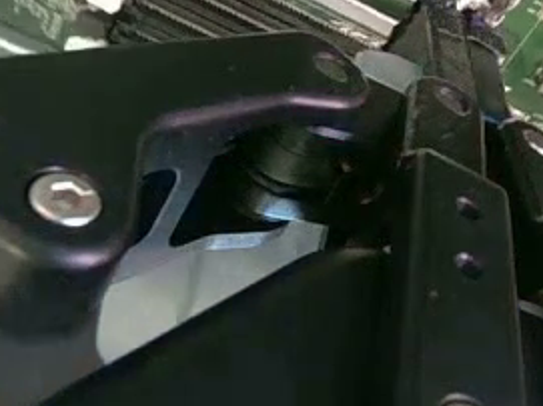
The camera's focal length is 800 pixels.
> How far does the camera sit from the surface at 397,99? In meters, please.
approx. 0.120 meters
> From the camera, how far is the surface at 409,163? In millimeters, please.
approx. 97 millimeters
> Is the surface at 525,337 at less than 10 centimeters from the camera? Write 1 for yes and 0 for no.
1
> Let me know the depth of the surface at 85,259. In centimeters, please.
approx. 7.0 centimeters
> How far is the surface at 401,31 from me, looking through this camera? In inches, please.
approx. 6.1 inches
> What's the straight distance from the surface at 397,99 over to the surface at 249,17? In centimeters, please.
approx. 12.0 centimeters
